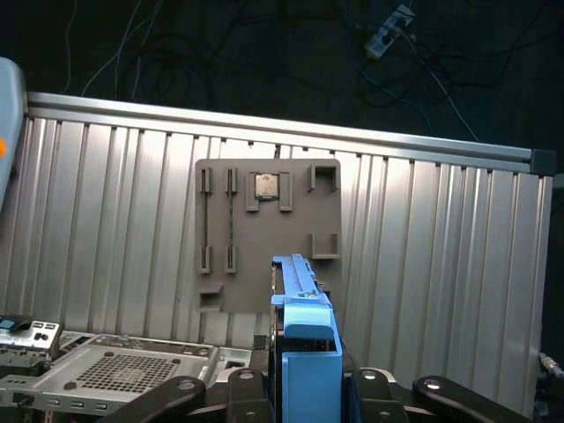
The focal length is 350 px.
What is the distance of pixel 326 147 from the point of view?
51.2 cm

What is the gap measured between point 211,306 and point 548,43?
66.40 inches

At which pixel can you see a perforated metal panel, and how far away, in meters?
[115, 369], 0.381 meters

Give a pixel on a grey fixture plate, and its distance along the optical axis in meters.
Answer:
[264, 229], 0.495 meters

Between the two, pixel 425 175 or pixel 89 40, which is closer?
pixel 425 175

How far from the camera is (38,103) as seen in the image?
0.499 m

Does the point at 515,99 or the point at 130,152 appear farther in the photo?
the point at 515,99

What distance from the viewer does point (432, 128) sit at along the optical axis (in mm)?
1369

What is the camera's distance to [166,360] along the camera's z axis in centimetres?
42.1

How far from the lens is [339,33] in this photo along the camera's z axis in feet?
4.451

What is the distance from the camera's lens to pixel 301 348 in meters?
0.119

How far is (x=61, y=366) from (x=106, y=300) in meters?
0.127

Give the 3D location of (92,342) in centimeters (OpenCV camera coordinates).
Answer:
(-24.5, 16.3, 44.7)

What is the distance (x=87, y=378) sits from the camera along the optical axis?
354 mm

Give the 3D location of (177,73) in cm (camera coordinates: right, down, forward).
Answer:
(-40.7, -55.5, 135.0)

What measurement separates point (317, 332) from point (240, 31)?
4.790ft

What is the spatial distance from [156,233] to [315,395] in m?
0.434

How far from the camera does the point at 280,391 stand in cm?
11.5

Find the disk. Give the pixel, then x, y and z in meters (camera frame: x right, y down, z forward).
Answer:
(304, 330), at (0.007, 0.038, 0.115)

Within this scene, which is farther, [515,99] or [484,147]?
[515,99]
